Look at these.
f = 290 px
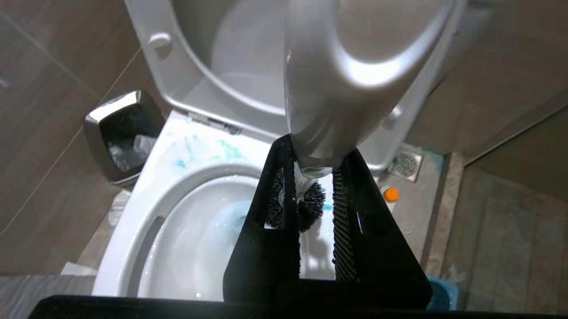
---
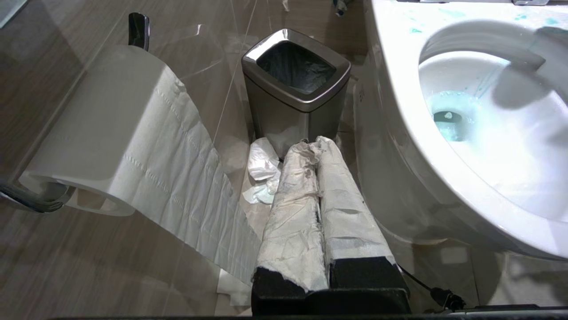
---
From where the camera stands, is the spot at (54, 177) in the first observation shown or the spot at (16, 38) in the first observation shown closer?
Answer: the spot at (16, 38) in the first observation shown
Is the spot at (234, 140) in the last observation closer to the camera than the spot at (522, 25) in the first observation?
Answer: no
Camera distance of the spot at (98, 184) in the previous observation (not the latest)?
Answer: approx. 844 mm
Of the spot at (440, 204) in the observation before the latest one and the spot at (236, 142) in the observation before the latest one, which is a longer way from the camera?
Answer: the spot at (440, 204) in the observation before the latest one
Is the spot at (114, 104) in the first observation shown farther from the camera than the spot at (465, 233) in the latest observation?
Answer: yes
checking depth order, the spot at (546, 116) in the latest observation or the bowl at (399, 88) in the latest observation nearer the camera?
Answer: the bowl at (399, 88) in the latest observation
